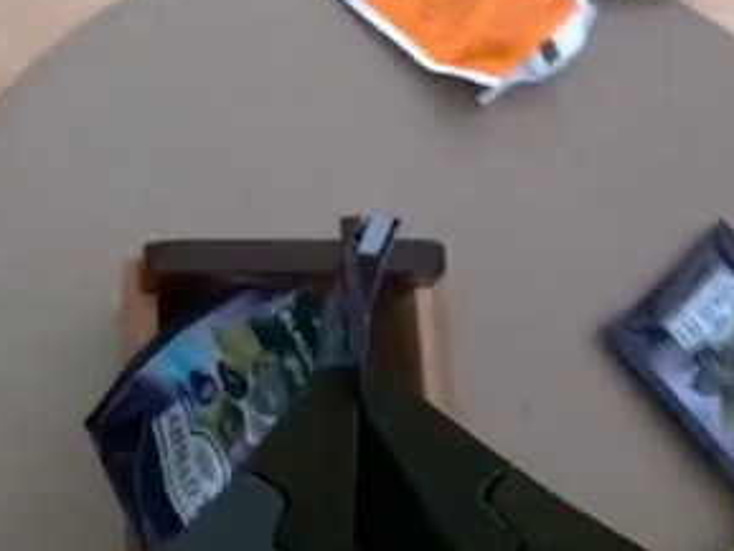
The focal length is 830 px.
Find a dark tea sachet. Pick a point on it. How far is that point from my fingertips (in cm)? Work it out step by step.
Where the fingertips would meet: pixel (354, 410), depth ≈ 11.0 cm
Dark tea sachet: pixel (206, 387), depth ≈ 17.0 cm
Forward = object depth - fingertip depth = 17.0 - 11.0 = 6.0 cm
Right of the fingertips ≈ -2.5 cm
Down from the fingertips ≈ 0.6 cm
Distance = √(forward² + right² + down²) = √(6.0² + (-2.5)² + 0.6²) = 6.5 cm
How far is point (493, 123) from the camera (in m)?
0.278
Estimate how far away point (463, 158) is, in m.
0.272
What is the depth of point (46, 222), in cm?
24.0
